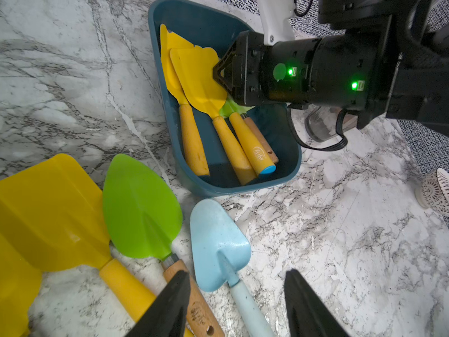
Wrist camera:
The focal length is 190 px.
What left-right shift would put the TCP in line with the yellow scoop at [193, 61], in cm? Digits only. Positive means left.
5
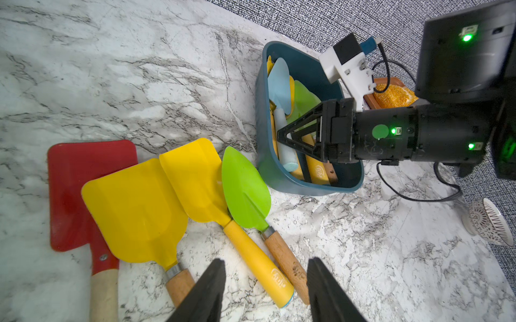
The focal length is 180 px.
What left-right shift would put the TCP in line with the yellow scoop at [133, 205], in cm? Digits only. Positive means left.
12
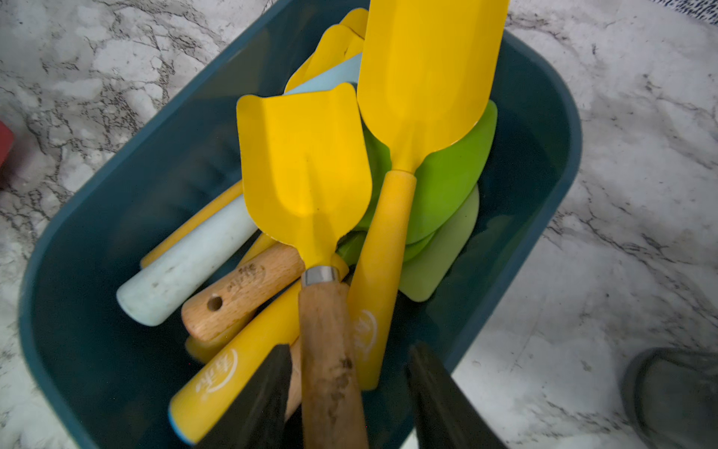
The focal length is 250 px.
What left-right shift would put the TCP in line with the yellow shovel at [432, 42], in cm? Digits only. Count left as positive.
-4
